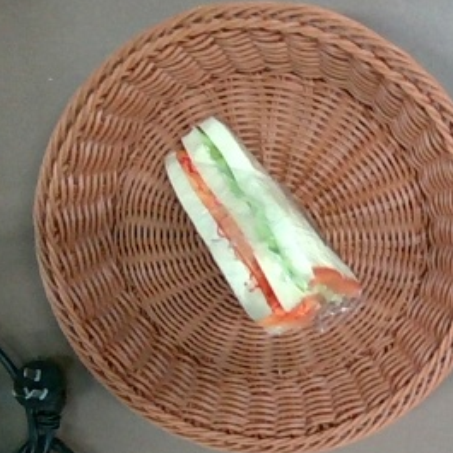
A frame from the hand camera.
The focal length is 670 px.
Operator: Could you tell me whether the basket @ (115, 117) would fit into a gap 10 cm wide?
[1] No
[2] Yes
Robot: 1
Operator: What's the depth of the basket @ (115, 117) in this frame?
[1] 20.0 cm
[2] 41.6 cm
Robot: 2
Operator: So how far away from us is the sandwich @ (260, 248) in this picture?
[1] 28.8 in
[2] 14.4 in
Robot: 2
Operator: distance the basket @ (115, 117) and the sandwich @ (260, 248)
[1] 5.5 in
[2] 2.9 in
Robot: 1
